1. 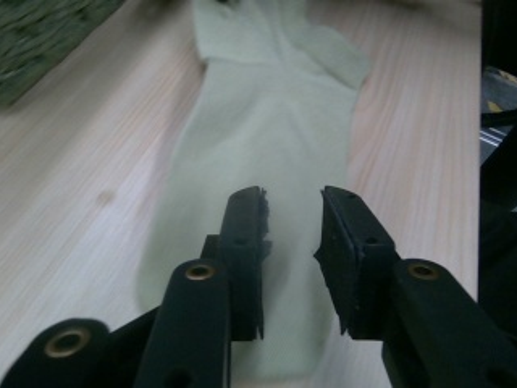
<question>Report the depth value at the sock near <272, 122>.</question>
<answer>15.8cm, roughly.</answer>
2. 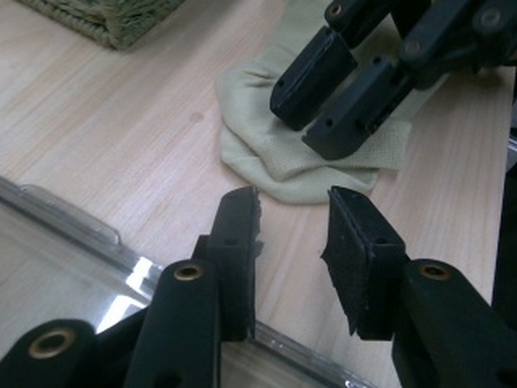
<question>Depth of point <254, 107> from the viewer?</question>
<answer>Its depth is about 16.1cm.</answer>
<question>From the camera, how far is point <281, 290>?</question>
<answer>13.1cm.</answer>
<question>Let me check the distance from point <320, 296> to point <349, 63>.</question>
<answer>Looks like 9.8cm.</answer>
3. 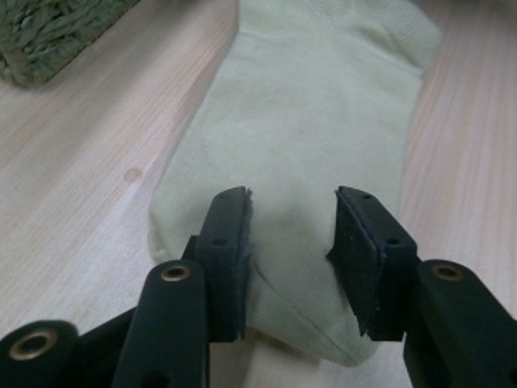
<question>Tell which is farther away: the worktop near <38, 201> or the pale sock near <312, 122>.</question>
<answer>The more distant is the pale sock.</answer>
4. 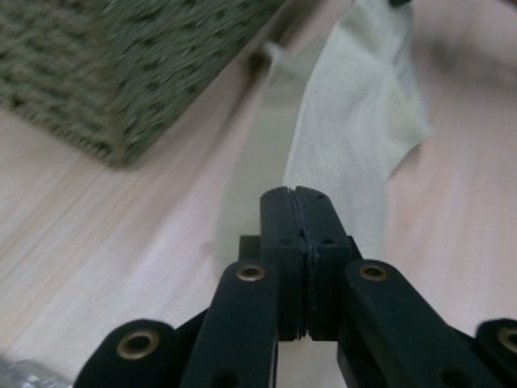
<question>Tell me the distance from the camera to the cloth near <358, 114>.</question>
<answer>18.9cm or so.</answer>
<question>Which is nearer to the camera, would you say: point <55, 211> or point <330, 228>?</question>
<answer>Point <330, 228> sits closer.</answer>
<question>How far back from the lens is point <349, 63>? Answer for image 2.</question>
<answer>It's 15.1cm away.</answer>
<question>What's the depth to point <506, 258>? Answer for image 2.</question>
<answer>Approximately 21.7cm.</answer>
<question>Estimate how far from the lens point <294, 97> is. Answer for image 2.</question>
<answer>Approximately 14.7cm.</answer>
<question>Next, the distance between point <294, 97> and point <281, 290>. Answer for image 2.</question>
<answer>Just about 7.8cm.</answer>
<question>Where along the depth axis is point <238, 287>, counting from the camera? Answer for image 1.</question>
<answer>Roughly 7.0cm from the viewpoint.</answer>
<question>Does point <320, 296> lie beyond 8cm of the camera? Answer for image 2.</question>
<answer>Yep</answer>
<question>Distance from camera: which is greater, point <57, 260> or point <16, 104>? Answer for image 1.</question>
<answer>Point <16, 104>, by depth.</answer>
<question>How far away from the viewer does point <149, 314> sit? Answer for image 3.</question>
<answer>Estimated at 5.8cm.</answer>
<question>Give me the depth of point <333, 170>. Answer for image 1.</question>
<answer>Estimated at 15.4cm.</answer>
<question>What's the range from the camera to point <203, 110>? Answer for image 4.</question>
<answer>19.0cm.</answer>
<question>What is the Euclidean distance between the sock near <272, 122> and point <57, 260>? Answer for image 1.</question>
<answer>Around 10.0cm.</answer>
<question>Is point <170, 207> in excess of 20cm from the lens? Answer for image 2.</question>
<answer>Nope</answer>
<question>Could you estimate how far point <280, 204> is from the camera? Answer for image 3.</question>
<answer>Estimated at 10.9cm.</answer>
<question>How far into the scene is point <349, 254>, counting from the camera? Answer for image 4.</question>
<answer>The camera is 7.9cm from point <349, 254>.</answer>
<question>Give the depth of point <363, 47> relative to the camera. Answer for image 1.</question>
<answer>Looks like 20.5cm.</answer>
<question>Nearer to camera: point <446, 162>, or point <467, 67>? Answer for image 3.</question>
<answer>Point <446, 162>, it seems.</answer>
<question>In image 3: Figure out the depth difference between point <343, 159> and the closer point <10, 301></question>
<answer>3.0cm, approximately.</answer>
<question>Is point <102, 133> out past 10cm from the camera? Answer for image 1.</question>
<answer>Yep</answer>
